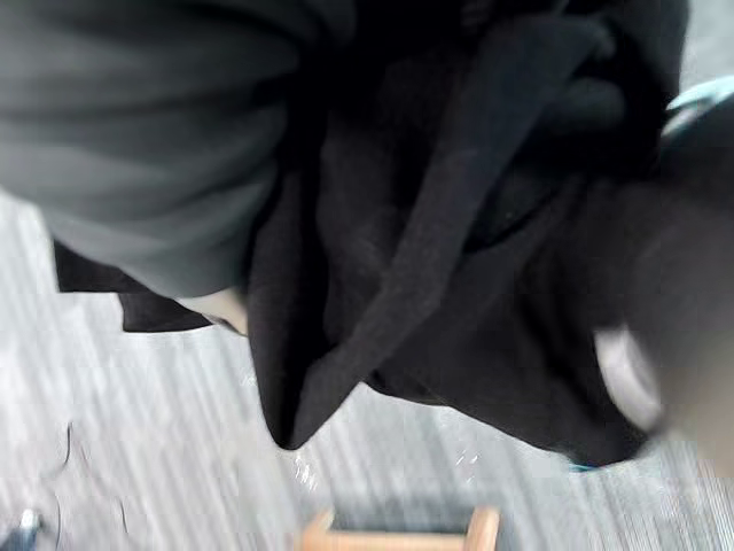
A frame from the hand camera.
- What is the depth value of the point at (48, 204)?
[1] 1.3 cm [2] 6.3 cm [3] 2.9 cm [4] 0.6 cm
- [2]
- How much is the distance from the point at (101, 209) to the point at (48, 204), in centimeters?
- 0.9 cm
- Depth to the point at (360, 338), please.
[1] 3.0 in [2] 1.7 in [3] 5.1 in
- [1]
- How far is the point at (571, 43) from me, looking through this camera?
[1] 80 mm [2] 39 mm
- [1]
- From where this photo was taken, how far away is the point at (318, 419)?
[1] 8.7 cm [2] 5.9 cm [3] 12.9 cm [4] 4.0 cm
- [1]
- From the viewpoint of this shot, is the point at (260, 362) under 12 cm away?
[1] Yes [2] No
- [1]
